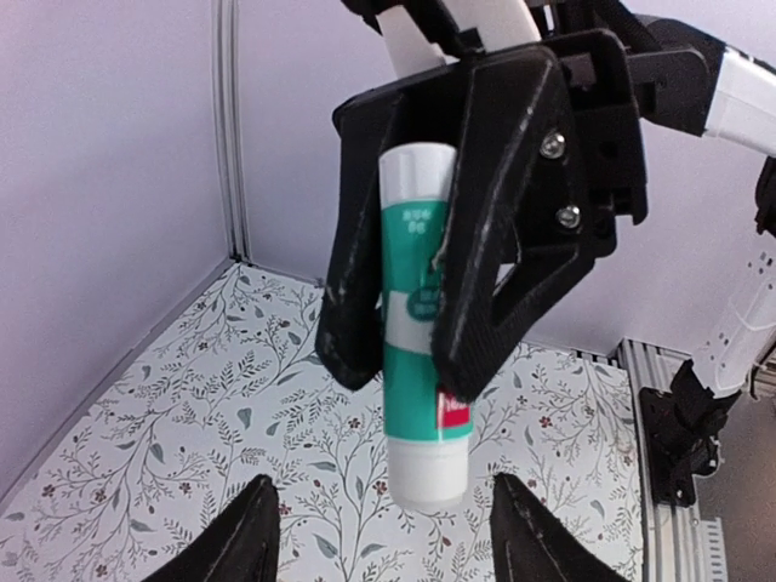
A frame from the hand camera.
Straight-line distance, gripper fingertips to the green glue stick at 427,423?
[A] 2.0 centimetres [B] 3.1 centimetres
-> [B] 3.1 centimetres
